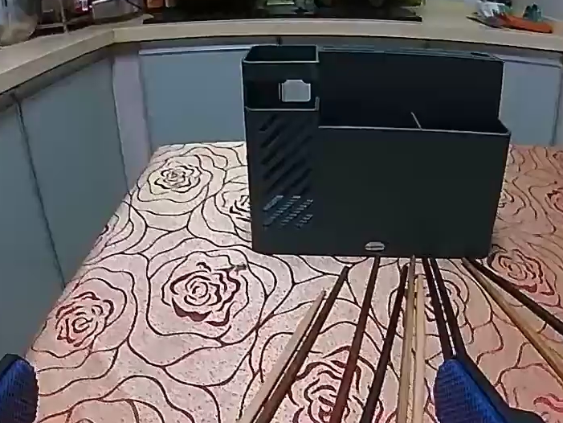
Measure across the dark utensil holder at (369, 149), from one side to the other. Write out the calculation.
Real size ≈ 16.6 cm
Edges: (372, 253), (377, 51)
Apparent size = √((377 - 372)² + (253 - 51)²) = 202 px
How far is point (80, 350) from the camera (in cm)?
32.9
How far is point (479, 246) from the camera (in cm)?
38.8
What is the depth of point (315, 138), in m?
0.37
